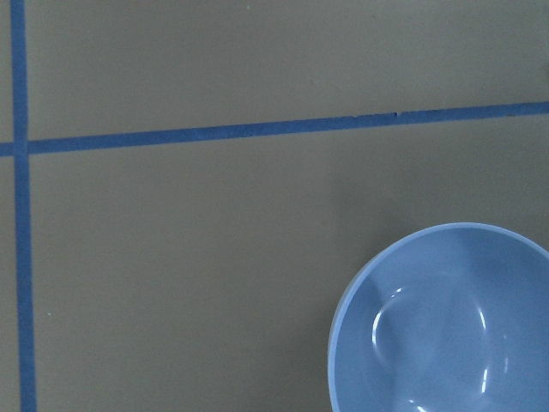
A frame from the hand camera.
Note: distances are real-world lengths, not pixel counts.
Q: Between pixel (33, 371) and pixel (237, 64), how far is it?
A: 0.251 m.
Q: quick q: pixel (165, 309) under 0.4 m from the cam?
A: Yes.
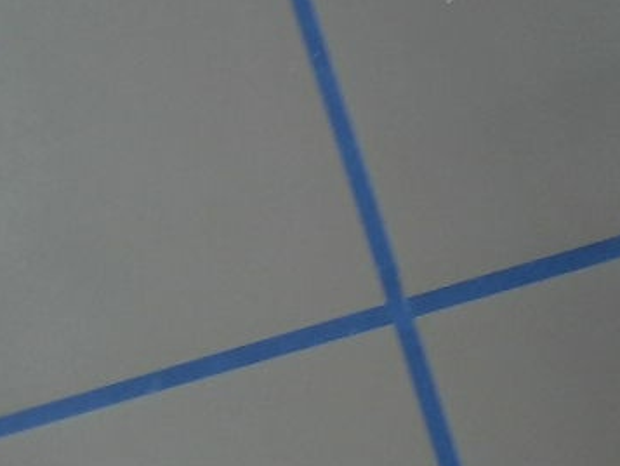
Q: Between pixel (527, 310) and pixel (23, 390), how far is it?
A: 0.248 m.
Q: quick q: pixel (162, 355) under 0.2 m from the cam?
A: No.
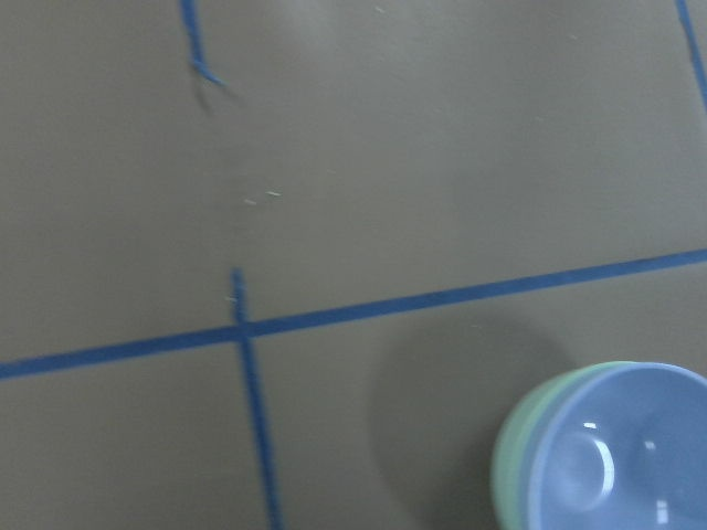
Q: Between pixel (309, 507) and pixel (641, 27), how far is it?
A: 0.437 m.
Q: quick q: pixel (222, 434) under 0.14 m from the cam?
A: No.
